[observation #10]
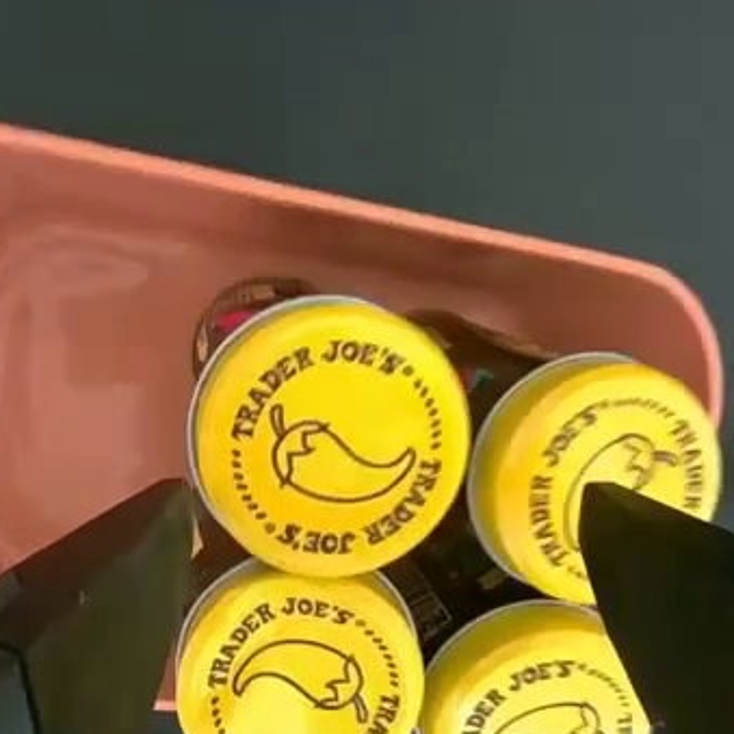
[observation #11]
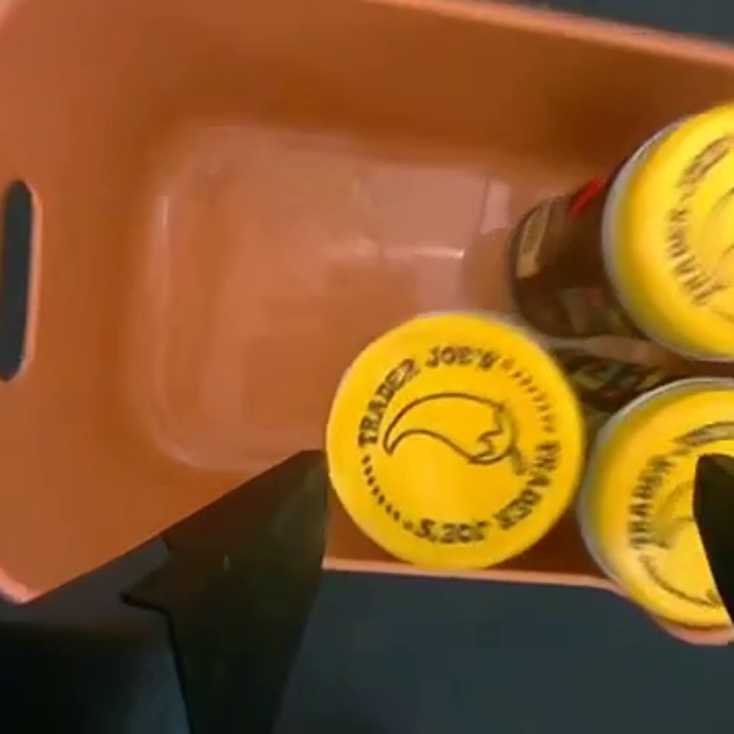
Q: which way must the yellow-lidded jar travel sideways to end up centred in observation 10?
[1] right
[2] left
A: [2]
